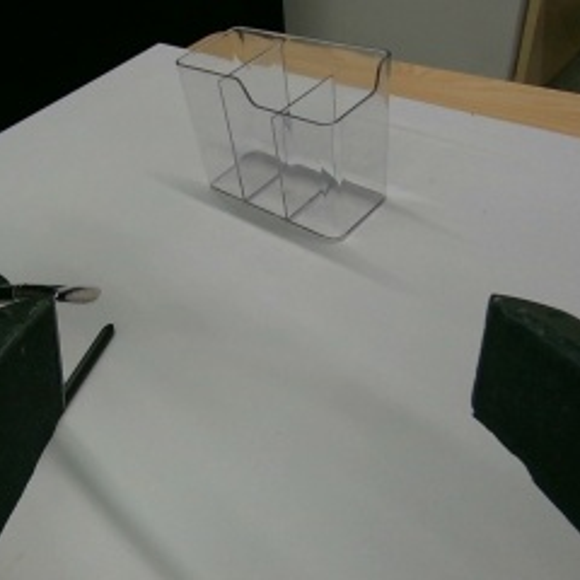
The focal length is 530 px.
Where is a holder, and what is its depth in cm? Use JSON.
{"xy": [267, 80], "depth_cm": 35.7}
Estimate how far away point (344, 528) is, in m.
0.22
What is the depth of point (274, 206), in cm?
36.4
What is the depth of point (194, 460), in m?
0.26
